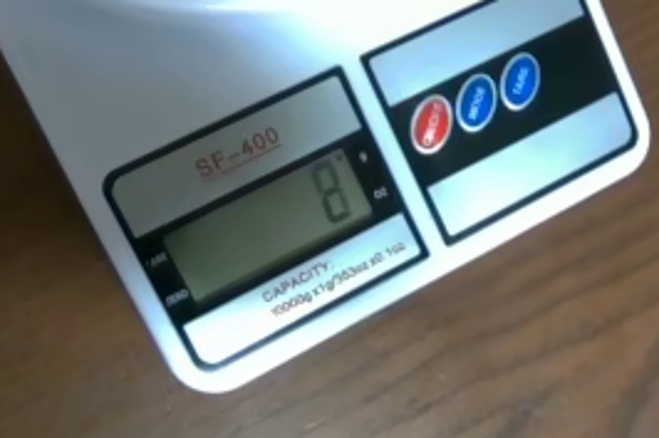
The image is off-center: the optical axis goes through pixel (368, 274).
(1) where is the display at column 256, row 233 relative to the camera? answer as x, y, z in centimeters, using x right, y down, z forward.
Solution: [-2.9, -1.0, 20.5]
